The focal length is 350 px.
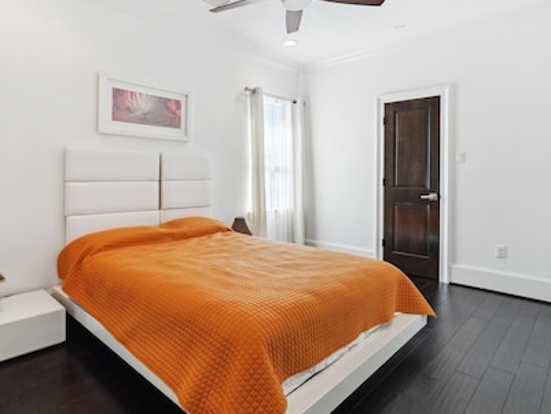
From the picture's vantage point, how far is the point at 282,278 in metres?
2.06

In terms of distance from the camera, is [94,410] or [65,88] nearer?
[94,410]

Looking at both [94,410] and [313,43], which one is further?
[313,43]

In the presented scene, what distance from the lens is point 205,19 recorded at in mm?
3496

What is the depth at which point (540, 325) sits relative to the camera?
10.2ft

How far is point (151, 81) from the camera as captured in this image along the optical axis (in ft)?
10.7

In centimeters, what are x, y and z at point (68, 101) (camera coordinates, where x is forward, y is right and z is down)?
(269, -173, -88)

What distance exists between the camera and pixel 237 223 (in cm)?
406

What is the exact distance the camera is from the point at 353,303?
78.6 inches

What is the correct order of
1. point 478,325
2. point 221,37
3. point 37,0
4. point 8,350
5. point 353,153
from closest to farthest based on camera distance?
point 8,350
point 37,0
point 478,325
point 221,37
point 353,153

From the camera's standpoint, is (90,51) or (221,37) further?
(221,37)

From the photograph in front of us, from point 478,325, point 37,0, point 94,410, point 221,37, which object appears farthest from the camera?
point 221,37

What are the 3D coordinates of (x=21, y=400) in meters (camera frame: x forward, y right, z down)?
(1.75, -1.32, 0.99)

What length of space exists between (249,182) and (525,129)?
111 inches

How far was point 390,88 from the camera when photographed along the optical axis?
4420mm

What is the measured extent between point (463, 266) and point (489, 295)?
365mm

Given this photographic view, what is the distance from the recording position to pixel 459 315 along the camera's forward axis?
127 inches

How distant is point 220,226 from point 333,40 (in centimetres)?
258

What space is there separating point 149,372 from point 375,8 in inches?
140

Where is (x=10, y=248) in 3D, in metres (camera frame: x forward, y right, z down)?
(2.44, -1.99, 0.31)

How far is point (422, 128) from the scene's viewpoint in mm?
4236

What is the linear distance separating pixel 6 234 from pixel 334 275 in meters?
2.35

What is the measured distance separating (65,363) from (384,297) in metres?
1.99
